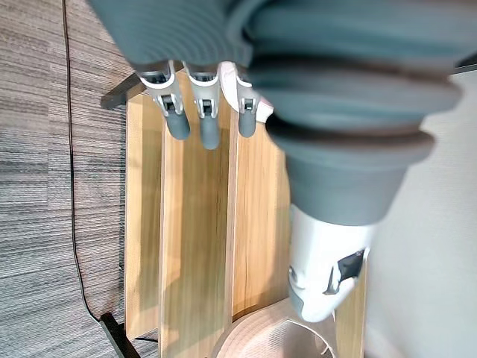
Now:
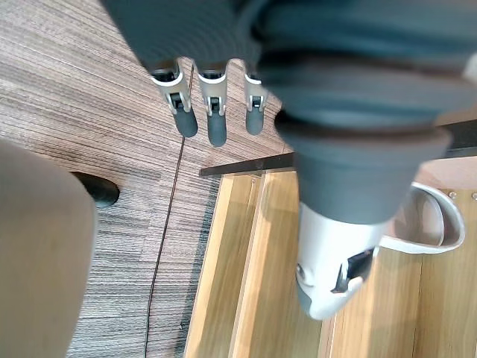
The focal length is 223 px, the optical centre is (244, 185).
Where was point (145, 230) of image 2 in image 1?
[45, 175]
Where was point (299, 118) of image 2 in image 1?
on the gripper
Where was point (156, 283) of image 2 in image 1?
[77, 230]
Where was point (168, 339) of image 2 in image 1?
[109, 281]
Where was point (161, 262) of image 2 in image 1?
[77, 209]
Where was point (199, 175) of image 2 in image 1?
[101, 106]
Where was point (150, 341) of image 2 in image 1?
[87, 287]
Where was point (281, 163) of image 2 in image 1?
hidden
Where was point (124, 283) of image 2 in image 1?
[35, 235]
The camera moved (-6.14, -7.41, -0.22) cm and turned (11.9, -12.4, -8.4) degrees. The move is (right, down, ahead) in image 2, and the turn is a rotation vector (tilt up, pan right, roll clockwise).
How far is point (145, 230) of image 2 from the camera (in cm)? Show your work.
Match in image 1: (45, 175)
Lens distortion: small
Corrected for the turn = (45, 175) rotated by (-11.9, 12.4, 8.4) degrees = (118, 198)
Shift in y = 198 - 230 = -32 px
Pixels from centre = 198 - 185 = 13 px
Depth = (focal length * move down - pixels from centre * move ahead) / shift = (223 * (-7.41) - 13 * (-0.22)) / (-32) = (-1652.43 - (-2.86)) / (-32) = -1649.57 / (-32) = 51.5 cm
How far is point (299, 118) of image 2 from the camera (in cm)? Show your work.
Match in image 1: it moves with the camera, so can't triangulate
Estimated depth ~ 5.8 cm
